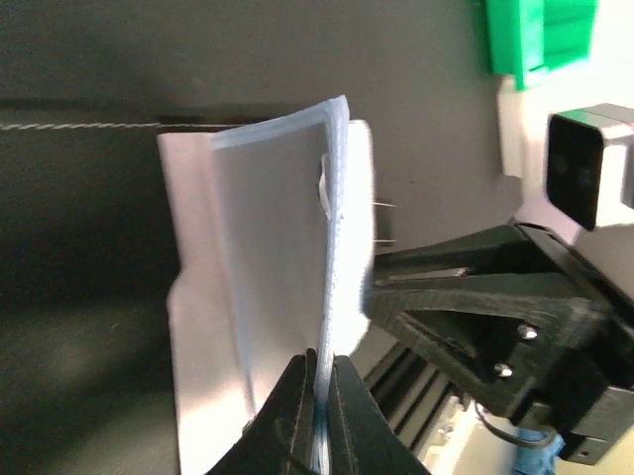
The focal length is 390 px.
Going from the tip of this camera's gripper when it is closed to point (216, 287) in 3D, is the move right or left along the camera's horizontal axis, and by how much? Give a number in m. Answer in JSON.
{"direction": "left", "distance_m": 0.030}

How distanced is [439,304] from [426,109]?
0.488 ft

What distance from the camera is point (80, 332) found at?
0.302ft

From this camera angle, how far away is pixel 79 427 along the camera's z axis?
93mm

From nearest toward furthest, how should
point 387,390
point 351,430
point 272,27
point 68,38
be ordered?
point 351,430 < point 68,38 < point 272,27 < point 387,390

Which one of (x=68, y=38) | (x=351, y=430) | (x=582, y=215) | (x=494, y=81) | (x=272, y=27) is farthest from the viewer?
(x=494, y=81)

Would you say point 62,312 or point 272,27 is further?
point 272,27

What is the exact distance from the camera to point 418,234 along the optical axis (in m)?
0.254

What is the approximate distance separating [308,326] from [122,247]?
0.221ft

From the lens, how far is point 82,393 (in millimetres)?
93

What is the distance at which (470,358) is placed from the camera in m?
0.169

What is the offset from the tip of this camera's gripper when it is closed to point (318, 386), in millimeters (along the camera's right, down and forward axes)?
(-1, -4, -19)

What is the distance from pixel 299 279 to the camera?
0.433ft

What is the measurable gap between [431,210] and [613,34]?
0.481 metres

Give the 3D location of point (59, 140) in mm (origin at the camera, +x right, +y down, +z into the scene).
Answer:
(-58, -23, 86)

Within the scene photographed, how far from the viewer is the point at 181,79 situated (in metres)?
0.109

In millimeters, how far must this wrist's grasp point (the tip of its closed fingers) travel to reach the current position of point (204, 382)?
38

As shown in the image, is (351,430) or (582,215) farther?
(582,215)

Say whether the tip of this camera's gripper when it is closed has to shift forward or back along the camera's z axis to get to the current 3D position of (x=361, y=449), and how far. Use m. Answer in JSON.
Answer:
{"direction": "back", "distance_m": 0.043}

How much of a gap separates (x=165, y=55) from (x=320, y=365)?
0.091 metres

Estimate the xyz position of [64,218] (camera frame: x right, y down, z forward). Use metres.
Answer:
(-0.058, -0.005, 0.088)

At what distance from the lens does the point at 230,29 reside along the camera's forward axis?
4.80 inches

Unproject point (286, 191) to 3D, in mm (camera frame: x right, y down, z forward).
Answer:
(-10, -16, 123)

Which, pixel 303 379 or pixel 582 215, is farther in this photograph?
pixel 582 215

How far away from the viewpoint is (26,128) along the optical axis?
8.1 centimetres

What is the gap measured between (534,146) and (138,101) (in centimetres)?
40.1

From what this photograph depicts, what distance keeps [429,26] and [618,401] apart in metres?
0.227
